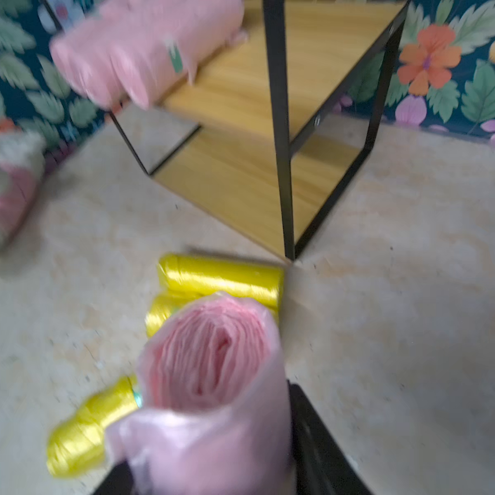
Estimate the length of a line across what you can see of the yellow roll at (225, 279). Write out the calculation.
Actual size ≈ 14.2 cm
Endpoints: (158, 269), (282, 288)
Size in pixels = √((282 − 158)² + (288 − 269)²) = 125 px
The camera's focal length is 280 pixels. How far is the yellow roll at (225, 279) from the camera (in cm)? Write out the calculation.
Distance from the camera = focal length × actual size / size in pixels = 280 × 14.2 / 125 = 31.8 cm
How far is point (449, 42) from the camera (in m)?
0.353
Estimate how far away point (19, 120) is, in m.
0.547
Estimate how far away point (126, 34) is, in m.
0.253
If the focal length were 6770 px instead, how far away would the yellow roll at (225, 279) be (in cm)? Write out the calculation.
Distance from the camera = focal length × actual size / size in pixels = 6770 × 14.2 / 125 = 769.1 cm
